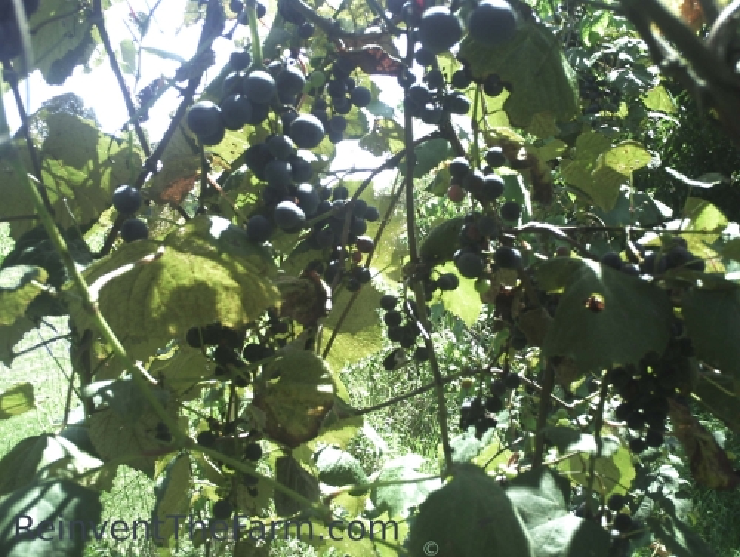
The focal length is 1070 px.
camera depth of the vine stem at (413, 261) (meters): 0.605
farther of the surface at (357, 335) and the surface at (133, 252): surface at (357, 335)
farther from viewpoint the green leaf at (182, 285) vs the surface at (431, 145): surface at (431, 145)
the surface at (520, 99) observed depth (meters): 0.583
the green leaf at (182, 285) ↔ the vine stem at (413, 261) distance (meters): 0.145
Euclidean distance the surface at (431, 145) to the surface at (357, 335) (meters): 0.150
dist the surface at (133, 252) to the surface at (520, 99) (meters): 0.223
